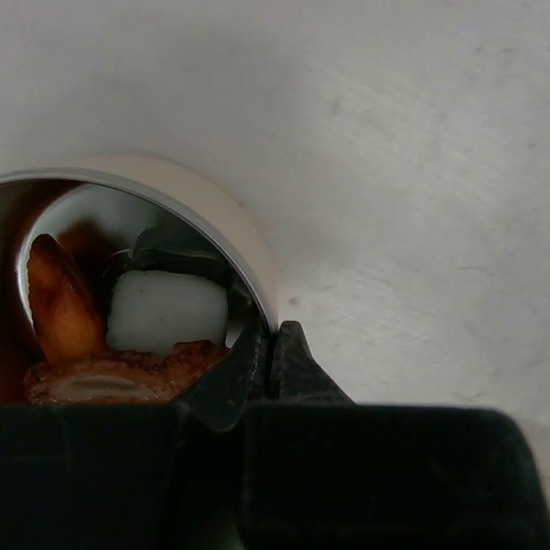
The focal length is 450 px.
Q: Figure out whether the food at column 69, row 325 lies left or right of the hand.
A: left
